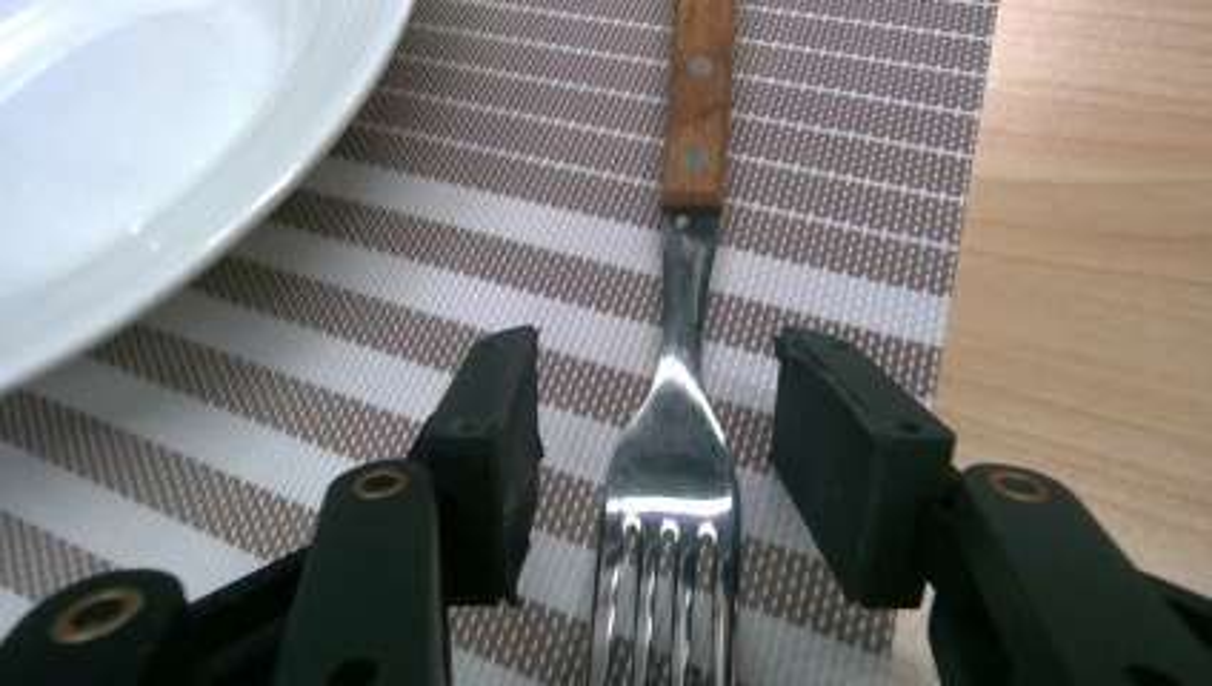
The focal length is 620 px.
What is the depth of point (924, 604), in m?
0.099
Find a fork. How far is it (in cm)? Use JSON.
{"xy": [670, 513], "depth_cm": 9.4}
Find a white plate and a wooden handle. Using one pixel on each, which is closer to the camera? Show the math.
White plate: at (178, 101), depth: about 16.6 cm
Wooden handle: at (693, 170), depth: about 13.3 cm
Compare the depths: 13.3 < 16.6
Closer to the camera: wooden handle
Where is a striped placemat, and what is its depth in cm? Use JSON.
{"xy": [464, 227], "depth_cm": 14.3}
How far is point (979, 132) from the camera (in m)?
0.138
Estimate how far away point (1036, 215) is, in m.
0.127
